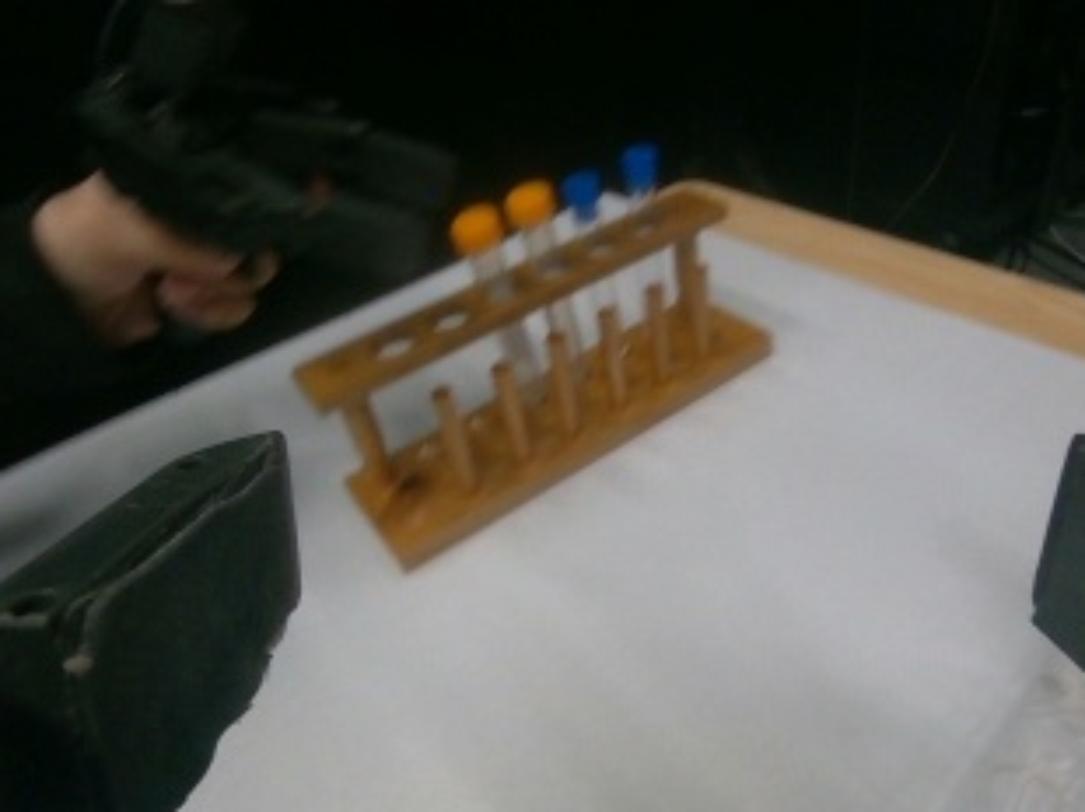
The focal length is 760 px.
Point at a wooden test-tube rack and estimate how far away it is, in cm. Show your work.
Position in the image: (435, 484)
Endpoints: (361, 464), (708, 296)
Size in pixels = sqrt((708 - 361)^2 + (464 - 296)^2) = 386 px
Real size ≈ 19.5 cm
Distance from the camera = focal length * real size / size in pixels = 760 * 19.5 / 386 = 38.4 cm
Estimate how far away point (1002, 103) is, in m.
1.368
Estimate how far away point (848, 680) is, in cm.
27.9
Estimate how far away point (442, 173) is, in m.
0.343
